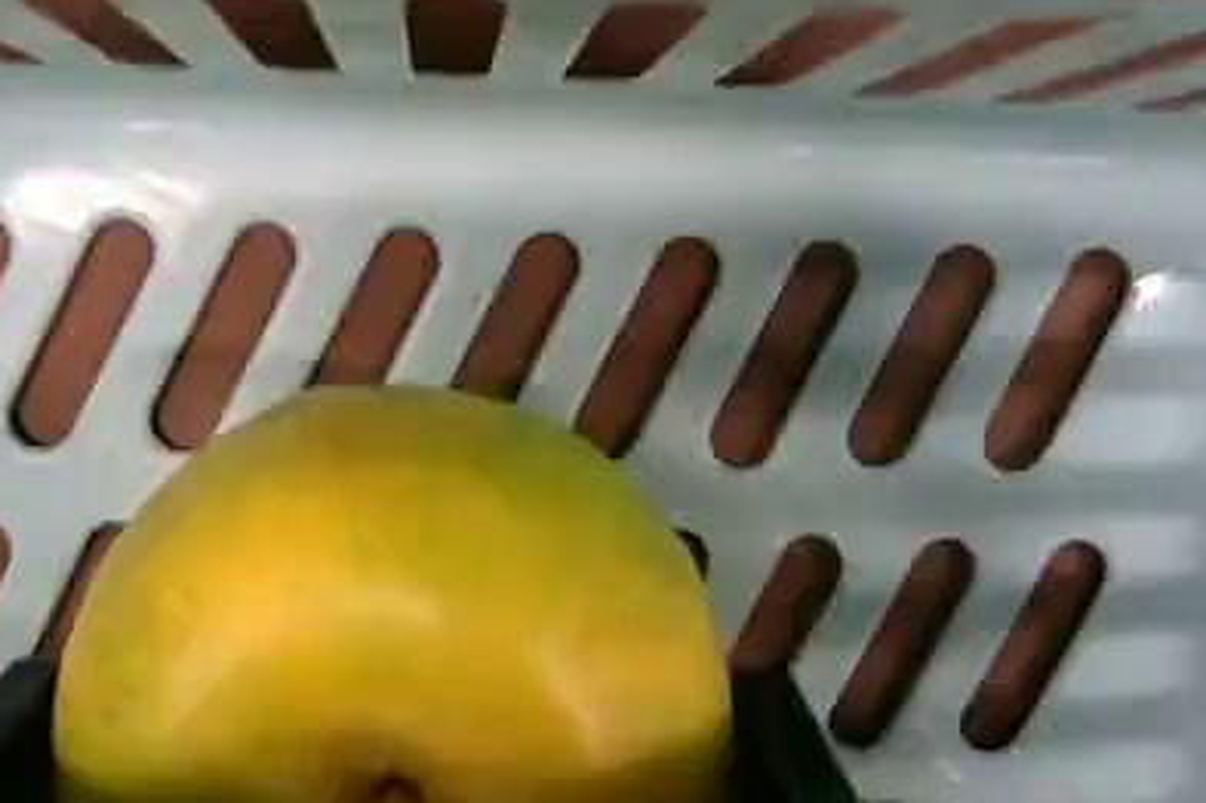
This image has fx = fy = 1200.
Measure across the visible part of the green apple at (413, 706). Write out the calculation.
True size: about 7.1 cm
Opposite edges: (53, 706), (727, 706)
Size in pixels = 727 - 53 = 674 px
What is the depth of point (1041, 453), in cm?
19.0
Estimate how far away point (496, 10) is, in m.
0.12
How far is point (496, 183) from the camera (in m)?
0.18
